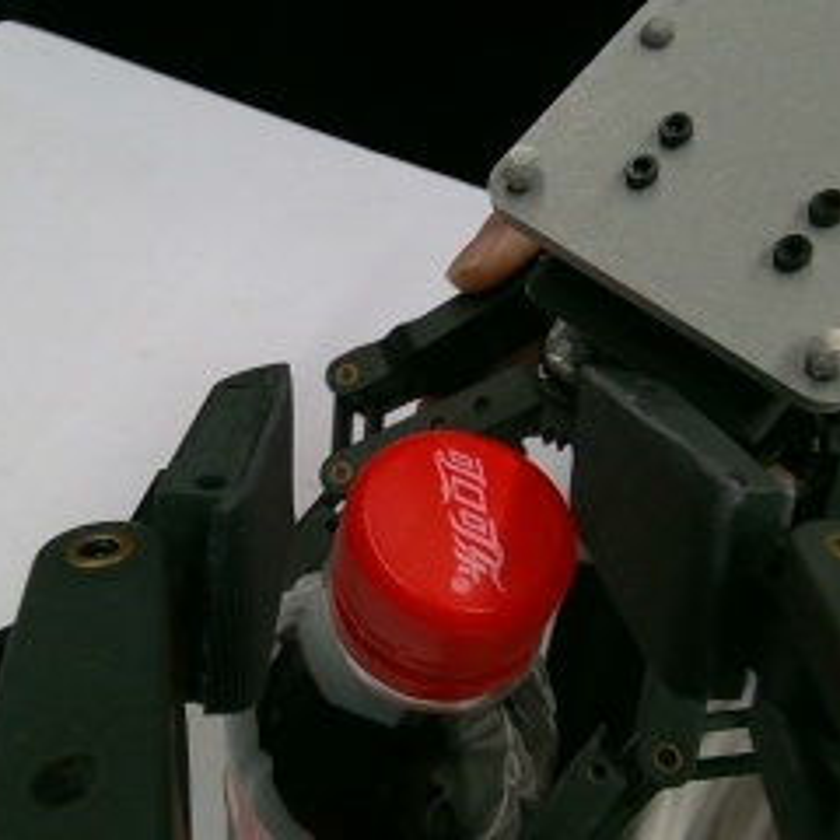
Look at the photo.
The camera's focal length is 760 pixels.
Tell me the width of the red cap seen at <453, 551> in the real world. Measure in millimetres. ~29 millimetres
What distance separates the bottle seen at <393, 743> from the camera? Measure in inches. ~4.4 inches
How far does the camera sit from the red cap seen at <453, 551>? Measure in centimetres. ~9.6 centimetres
